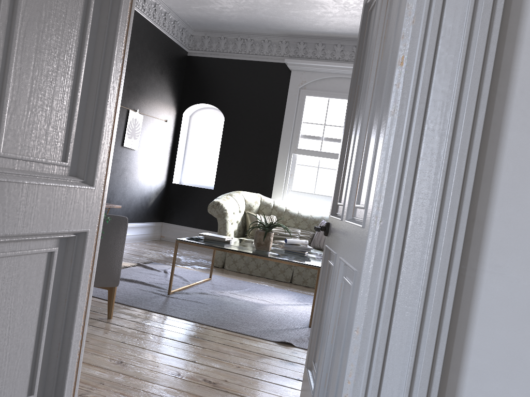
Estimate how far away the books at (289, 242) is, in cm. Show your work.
Edge pixels: (274, 241), (308, 243)
True size ≈ 36.5 cm
Size in pixels = √((308 - 274)² + (243 - 241)²) = 34 px
Focal length ≈ 460 px
Distance from the camera = focal length · true size / size in pixels = 460 · 36.5 / 34 = 493.8 cm
